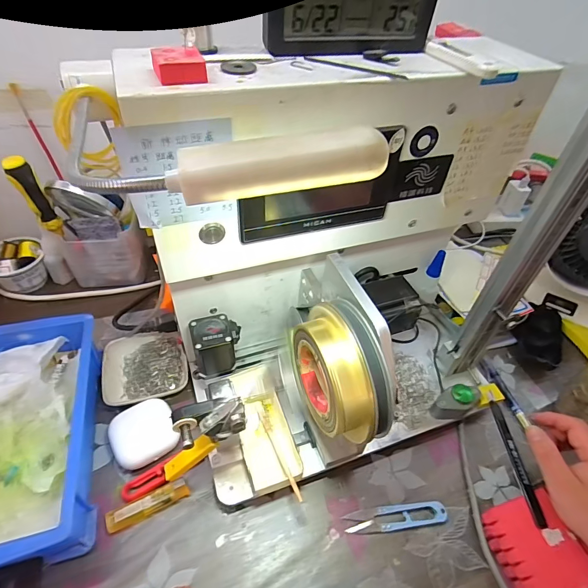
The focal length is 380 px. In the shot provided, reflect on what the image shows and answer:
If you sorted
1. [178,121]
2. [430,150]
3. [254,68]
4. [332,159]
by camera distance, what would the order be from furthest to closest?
[430,150] > [254,68] > [178,121] > [332,159]

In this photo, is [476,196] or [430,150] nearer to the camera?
[430,150]

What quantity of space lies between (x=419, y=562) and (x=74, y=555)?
1.051 ft

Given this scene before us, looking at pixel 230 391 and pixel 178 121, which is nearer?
pixel 178 121

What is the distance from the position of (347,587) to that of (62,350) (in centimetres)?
41.1

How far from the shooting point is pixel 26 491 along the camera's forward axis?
0.36 metres

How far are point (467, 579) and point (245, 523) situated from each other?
21.5cm

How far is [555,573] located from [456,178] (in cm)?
37.0

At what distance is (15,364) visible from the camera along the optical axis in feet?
1.38

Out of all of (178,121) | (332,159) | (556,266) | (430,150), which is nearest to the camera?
(332,159)

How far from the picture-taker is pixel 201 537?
0.36m

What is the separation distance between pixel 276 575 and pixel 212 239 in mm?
309

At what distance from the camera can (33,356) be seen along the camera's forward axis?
1.406 ft

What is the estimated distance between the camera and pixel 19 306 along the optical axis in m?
0.53

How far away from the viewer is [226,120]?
248 mm

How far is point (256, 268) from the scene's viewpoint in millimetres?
399

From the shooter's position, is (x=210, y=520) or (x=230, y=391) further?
(x=210, y=520)

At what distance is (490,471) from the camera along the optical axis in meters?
0.42

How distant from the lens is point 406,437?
0.42 meters

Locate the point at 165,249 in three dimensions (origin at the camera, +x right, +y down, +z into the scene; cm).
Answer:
(-10.4, -3.6, 30.3)

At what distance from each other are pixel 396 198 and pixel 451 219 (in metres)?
0.09

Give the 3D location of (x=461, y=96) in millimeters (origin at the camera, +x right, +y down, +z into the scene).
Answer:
(133, -157, 300)

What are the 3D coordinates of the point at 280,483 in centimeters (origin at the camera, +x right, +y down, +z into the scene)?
(-1.3, 19.0, 37.8)
